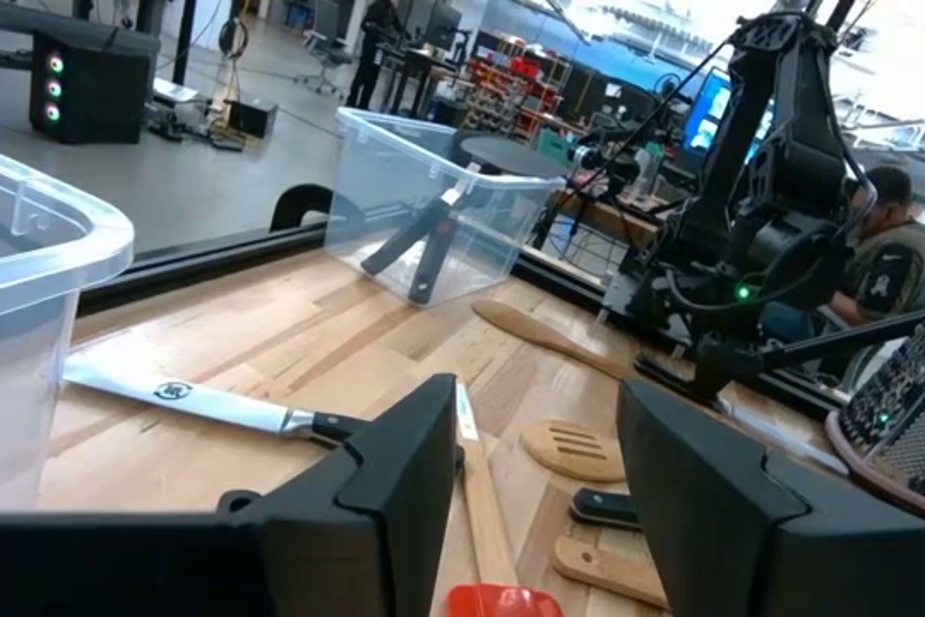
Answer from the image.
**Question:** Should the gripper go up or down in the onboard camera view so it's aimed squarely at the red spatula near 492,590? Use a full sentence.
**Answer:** From the wrist cam's viewpoint, getting the tool on the red spatula near 492,590 means going down.

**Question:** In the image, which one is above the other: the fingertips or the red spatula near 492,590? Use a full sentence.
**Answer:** The fingertips appear above the red spatula near 492,590 in the image.

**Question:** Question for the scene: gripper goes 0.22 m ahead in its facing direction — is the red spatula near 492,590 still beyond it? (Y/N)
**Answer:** N

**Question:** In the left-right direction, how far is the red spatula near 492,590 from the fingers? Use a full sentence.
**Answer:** The TCP must translate sideways to align with the red spatula near 492,590, by 0.008 m left.

